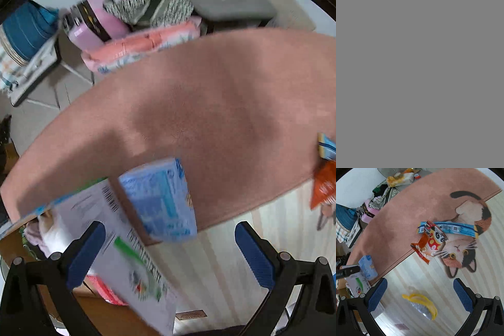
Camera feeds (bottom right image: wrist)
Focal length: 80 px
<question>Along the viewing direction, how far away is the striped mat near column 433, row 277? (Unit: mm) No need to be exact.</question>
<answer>217</answer>
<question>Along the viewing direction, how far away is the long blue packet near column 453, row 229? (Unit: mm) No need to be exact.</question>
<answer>183</answer>
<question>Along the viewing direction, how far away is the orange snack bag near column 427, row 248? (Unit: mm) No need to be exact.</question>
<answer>181</answer>
